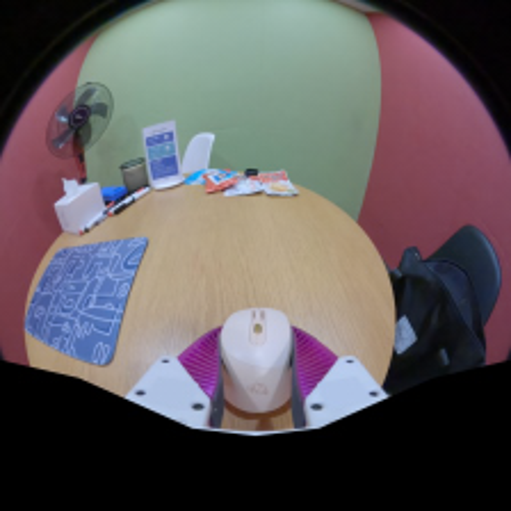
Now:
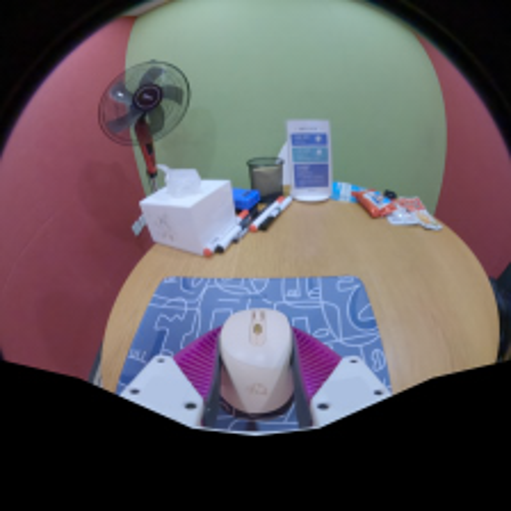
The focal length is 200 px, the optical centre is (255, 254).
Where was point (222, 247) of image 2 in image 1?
[88, 228]
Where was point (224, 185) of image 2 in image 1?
[94, 186]
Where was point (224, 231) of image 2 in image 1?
[93, 217]
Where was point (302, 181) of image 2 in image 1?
[157, 173]
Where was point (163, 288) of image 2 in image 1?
[56, 255]
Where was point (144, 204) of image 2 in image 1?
[56, 205]
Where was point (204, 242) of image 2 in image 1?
[80, 226]
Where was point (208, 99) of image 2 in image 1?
[133, 107]
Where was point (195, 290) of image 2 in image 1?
[67, 254]
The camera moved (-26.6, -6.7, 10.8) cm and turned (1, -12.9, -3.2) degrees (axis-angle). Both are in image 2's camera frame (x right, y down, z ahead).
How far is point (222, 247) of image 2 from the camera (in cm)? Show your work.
Same point in image 1: (88, 228)
Lens distortion: too large to triangulate
Depth by eye ≈ 33.1 cm
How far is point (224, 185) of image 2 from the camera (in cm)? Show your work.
Same point in image 1: (94, 186)
Lens distortion: too large to triangulate
Depth by eye ≈ 34.3 cm
